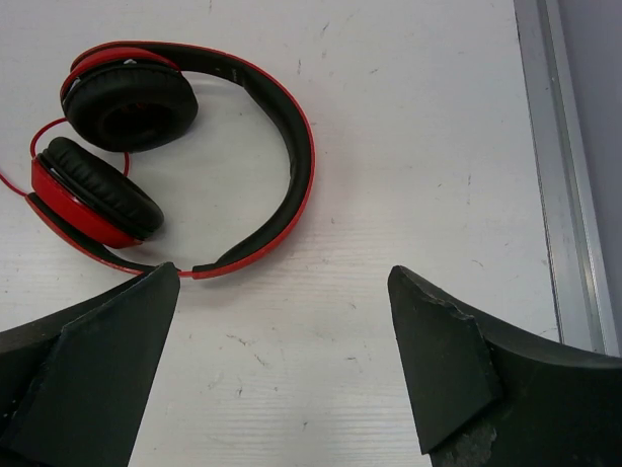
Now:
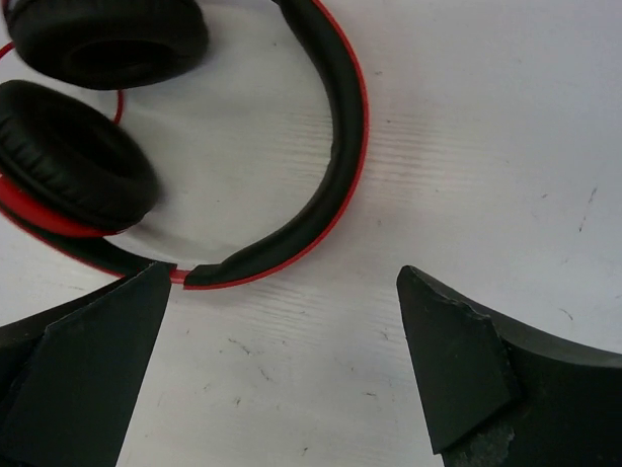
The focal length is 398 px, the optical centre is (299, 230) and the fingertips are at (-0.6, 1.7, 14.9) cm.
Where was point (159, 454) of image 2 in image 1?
[168, 464]
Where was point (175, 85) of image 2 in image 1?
[170, 147]
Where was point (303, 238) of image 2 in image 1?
[279, 225]
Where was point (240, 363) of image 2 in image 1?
[238, 354]
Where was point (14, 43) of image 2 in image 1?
[65, 114]
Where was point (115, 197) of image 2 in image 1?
[140, 207]
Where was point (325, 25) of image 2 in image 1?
[277, 90]
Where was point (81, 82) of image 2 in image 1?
[104, 144]
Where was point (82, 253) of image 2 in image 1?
[107, 259]
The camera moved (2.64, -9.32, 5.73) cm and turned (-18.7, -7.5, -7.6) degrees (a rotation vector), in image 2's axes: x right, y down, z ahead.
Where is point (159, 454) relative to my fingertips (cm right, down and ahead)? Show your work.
Same point in image 1: (168, 464)
Lens distortion: small
With the camera's turn undone = (168, 464) rotated by (18.7, 7.5, 7.6) degrees = (218, 296)
Disparity in y = 296 - 454 = -158 px
Pixels from centre = 296 - 230 = 66 px
Depth = (focal length * move down - pixels from centre * move ahead) / disparity = (398 * (-9.32) - 66 * 5.73) / (-158) = (-3709.36 - 378.18) / (-158) = -4087.54 / (-158) = 25.9 cm
Right of the camera ≈ -9.2 cm
Down from the camera ≈ 14.7 cm
Offset = (right, down, depth) - fingertips = (-9.2, 14.7, 25.9) - (-0.6, 1.7, 14.9) = (-8.6, 13.0, 11.0) cm
Would the fingertips close on that exact spot? no
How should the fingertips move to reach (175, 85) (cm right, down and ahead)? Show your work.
Same point in image 1: (170, 147)
Lens distortion: small
With the camera's turn undone = (170, 147) rotated by (18.7, 7.5, 7.6) degrees = (234, -14)
Disparity in y = -14 - 85 = -99 px
Pixels from centre = -14 - 230 = -244 px
Depth = (focal length * move down - pixels from centre * move ahead) / disparity = (398 * (-9.32) - (-244) * 5.73) / (-99) = (-3709.36 - (-1398.12)) / (-99) = -2311.24 / (-99) = 23.3 cm
Right of the camera = (x - centre x) * depth / focal length = (175 - 299) * 23.3 / 398 = -7.3 cm
Down from the camera = (y - centre y) * depth / focal length = (85 - 230) * 23.3 / 398 = -8.5 cm
Offset = (right, down, depth) - fingertips = (-7.3, -8.5, 23.3) - (-0.6, 1.7, 14.9) = (-6.7, -10.2, 8.4) cm
Would the fingertips close on that exact spot? no
